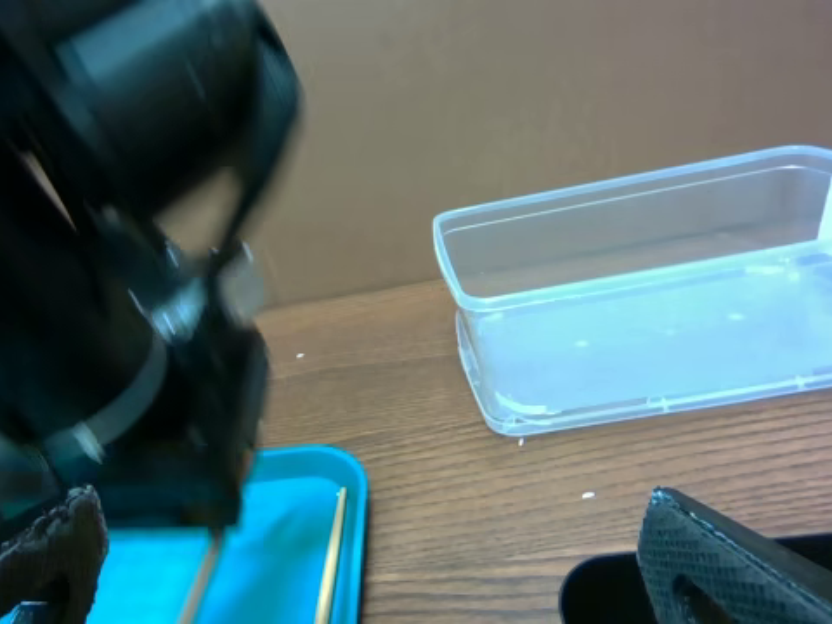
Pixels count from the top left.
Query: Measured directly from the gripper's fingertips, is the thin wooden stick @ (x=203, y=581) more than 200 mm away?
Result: yes
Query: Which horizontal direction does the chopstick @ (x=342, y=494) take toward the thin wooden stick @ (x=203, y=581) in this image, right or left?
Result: left
